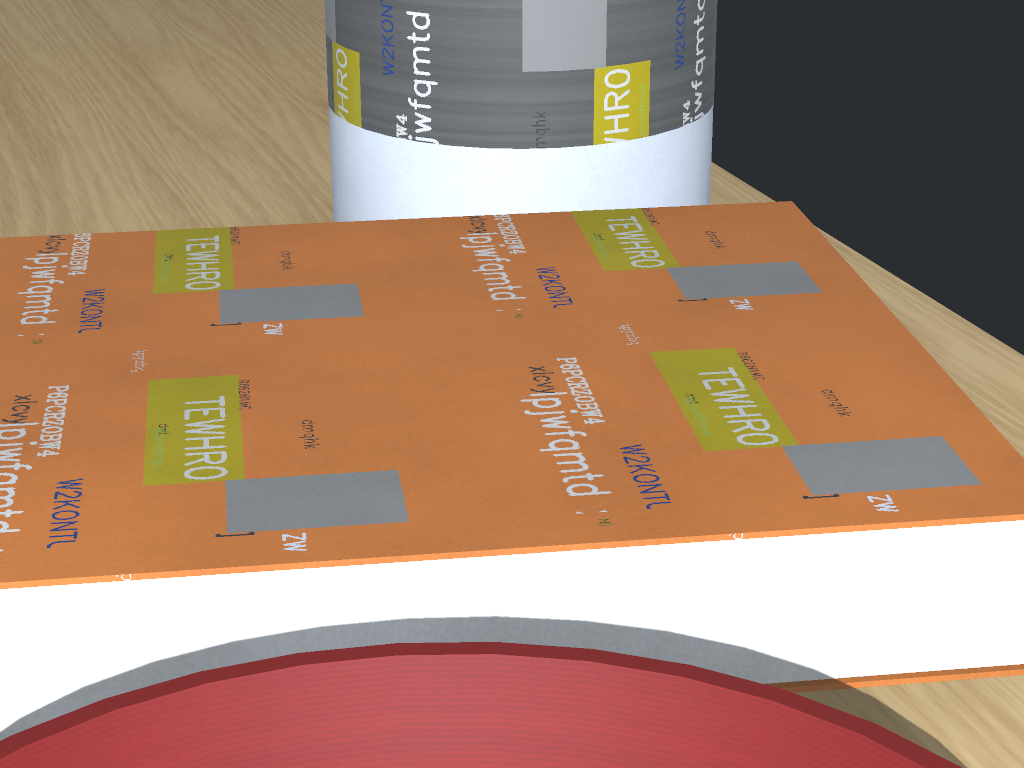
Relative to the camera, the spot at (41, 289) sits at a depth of 39.3 cm.
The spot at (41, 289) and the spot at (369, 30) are 9.4 cm apart.
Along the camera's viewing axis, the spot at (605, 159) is 44.0 cm out.
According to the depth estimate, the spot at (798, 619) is 30.5 cm from the camera.
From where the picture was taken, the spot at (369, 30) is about 44.0 cm away.
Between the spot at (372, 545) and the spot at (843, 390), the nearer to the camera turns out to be the spot at (372, 545).
